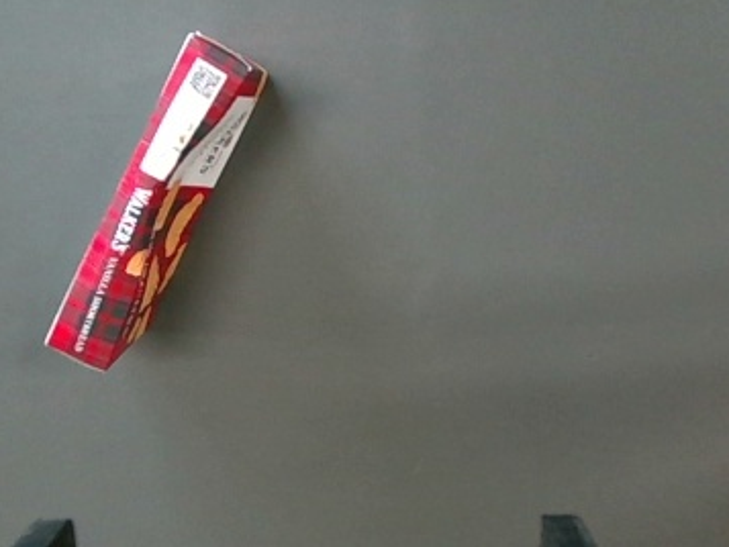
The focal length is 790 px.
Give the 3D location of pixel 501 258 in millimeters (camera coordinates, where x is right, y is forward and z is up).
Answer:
(98, 569, 11)

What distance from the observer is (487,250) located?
22.37 inches

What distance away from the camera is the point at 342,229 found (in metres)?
0.566

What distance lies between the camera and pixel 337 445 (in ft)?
1.946

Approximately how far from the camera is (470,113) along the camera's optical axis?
21.71 inches

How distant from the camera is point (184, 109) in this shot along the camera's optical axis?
1.468 feet

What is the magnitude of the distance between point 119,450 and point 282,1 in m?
0.347

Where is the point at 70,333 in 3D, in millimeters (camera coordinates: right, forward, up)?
(-179, 481, -37)

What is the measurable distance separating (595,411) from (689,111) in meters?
0.226

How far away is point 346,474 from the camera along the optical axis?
23.51 inches

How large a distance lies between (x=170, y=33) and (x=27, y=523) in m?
0.387

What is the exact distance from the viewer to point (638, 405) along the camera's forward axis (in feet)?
1.930

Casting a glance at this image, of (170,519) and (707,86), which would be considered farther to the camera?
(170,519)

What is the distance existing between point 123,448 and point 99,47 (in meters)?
0.290

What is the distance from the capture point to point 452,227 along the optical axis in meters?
0.566

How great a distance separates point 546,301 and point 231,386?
0.239 m

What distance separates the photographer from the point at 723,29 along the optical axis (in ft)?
1.777

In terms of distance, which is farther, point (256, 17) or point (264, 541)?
point (264, 541)

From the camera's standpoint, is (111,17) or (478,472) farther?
(478,472)

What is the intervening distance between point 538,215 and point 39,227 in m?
0.355

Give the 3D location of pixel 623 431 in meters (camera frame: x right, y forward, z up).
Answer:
(0.194, 0.592, -0.118)
